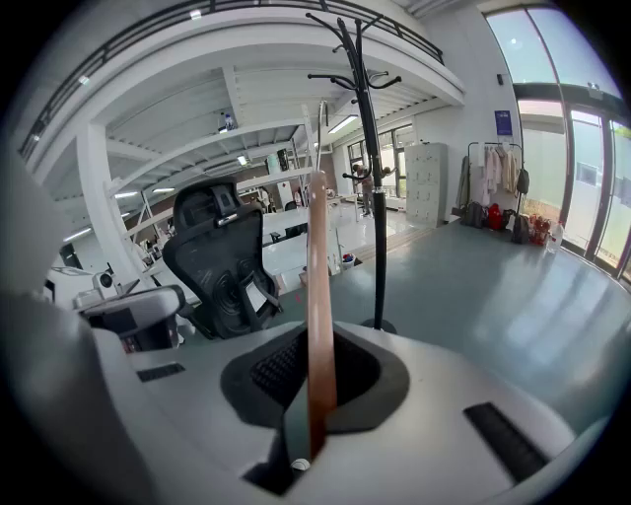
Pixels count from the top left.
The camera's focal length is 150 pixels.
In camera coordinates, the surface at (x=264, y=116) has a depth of 2.5 m.
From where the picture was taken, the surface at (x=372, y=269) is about 1.7 m away.
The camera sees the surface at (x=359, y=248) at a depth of 2.5 m.
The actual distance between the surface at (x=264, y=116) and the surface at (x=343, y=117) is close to 1.9 m.
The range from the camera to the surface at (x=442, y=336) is 0.8 m.
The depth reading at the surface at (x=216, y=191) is 0.5 m.
